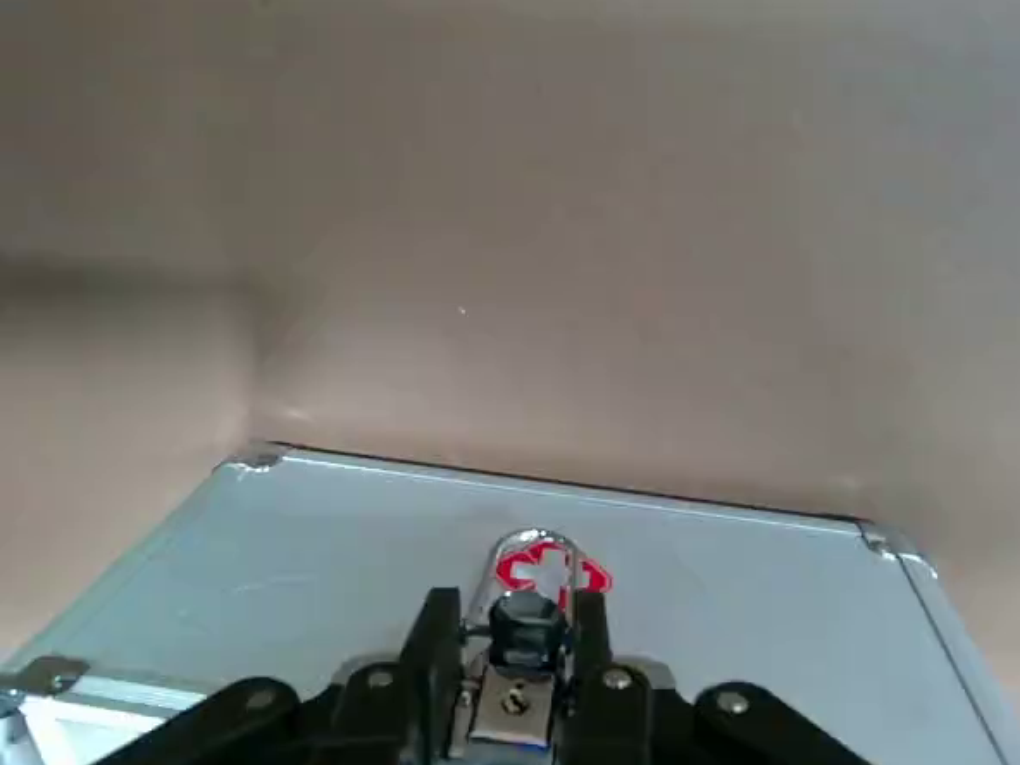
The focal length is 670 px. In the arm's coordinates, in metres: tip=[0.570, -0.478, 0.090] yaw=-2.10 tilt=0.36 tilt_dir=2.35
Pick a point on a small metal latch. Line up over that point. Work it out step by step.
Small metal latch: pixel (514, 707)
Going straight down, the gripper lands at: (519, 626)
Error right in the image ≈ 0.003 m
Error up in the image ≈ 0.001 m
Image right, in the arm's axes = (cos(yaw), sin(yaw)) = (cos(-2.10), sin(-2.10)) = (-0.505, -0.863)
Image up, in the arm's axes = (-sin(yaw), cos(yaw)) = (0.863, -0.505)
Move = error right × image right + error up × image up = 0.003 × (-0.505, -0.863) + 0.001 × (0.863, -0.505) = (-0.001, -0.003) m
New position = tip + move = (0.570, -0.478) + (-0.001, -0.003) = (0.569, -0.481) m
Length of the move = √((-0.001)² + (-0.003)²) = 0.003 m
Lined up before the move (within 0.02 m)? 0.003 < 0.02, so yes
